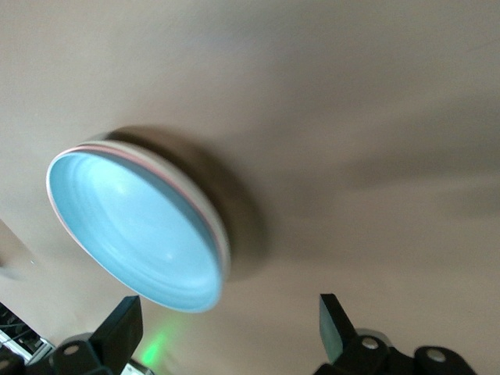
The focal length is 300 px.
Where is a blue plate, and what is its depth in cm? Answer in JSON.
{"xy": [133, 220], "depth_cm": 31.8}
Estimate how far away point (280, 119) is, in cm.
20.0
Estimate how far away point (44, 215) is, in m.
0.457
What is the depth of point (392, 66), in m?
0.155
